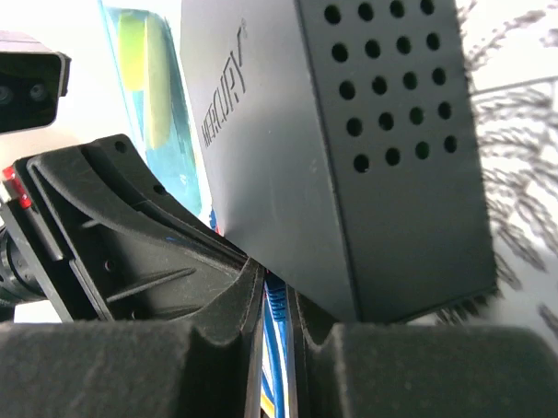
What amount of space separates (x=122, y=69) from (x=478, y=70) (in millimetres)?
528

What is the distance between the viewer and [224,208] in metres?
0.146

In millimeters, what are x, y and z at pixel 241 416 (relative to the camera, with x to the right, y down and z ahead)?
(-6, 35, 60)

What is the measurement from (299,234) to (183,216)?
5.20 inches

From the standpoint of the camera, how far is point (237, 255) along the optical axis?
176 mm

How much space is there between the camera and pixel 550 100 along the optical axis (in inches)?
1.73

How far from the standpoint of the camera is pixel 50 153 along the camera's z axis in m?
0.169

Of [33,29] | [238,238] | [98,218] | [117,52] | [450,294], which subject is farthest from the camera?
[33,29]

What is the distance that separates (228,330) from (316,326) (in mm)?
18

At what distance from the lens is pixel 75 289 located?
187 mm

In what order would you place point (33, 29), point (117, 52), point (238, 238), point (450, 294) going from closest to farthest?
1. point (450, 294)
2. point (238, 238)
3. point (117, 52)
4. point (33, 29)

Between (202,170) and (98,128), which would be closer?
(202,170)

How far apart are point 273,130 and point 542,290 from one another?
0.166 ft

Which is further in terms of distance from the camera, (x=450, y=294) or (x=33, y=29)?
(x=33, y=29)

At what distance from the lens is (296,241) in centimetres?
7.2

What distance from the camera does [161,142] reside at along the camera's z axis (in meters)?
0.548

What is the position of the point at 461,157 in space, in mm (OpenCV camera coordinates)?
(27, -8, 54)

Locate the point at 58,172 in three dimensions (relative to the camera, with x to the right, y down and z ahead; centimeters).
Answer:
(-10.1, -1.7, 16.5)

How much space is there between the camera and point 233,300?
9.3cm

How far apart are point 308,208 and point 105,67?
27.75 inches

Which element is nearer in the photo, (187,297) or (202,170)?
(187,297)

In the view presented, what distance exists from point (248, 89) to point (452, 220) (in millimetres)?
50

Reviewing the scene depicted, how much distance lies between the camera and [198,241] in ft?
0.593
